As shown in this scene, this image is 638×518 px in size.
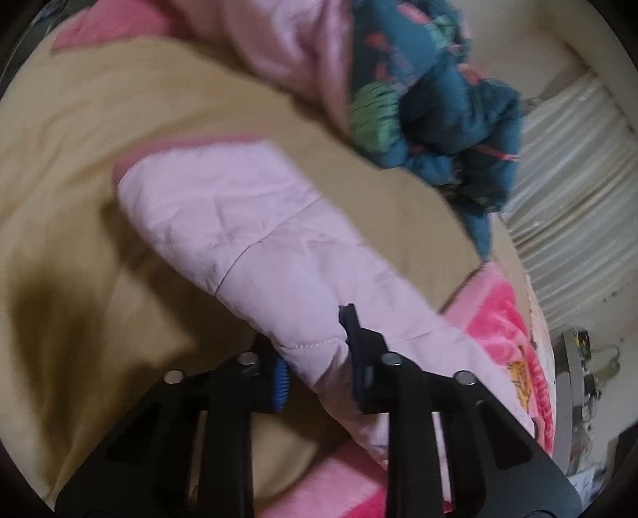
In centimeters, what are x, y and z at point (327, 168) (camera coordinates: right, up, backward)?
(1.2, 10.9, -30.1)

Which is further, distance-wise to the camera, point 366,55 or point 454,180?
point 454,180

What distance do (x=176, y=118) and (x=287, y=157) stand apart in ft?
0.44

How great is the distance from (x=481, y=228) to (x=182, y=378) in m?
0.65

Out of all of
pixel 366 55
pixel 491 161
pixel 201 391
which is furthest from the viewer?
pixel 491 161

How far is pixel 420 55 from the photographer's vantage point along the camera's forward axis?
0.852 feet

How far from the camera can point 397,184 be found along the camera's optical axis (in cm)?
40.7

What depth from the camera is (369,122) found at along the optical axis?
306 millimetres

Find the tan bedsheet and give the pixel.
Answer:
[80, 159]

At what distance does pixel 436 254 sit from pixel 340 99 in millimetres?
279

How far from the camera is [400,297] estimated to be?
189 millimetres

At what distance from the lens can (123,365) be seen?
89 millimetres

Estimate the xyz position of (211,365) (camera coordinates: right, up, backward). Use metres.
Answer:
(-0.061, -0.064, -0.121)

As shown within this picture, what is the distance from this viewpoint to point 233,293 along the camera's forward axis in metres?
0.09

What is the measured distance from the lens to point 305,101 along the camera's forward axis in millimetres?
372

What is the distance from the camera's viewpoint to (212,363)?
0.399ft

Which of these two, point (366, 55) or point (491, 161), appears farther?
point (491, 161)

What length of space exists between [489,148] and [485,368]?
1.492 ft
